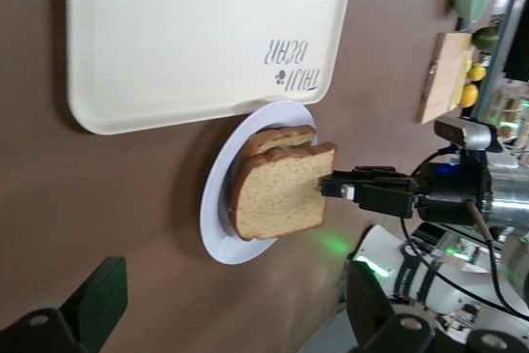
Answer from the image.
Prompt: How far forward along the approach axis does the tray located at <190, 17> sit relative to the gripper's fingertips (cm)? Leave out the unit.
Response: 19.5

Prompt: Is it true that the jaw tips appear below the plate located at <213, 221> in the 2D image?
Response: yes

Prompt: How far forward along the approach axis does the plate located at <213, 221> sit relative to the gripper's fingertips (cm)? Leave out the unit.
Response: 25.4

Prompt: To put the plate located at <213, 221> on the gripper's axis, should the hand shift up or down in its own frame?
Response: down

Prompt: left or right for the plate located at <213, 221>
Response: left

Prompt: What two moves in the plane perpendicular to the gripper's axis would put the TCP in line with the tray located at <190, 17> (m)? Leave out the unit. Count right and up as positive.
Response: -0.055, 0.156

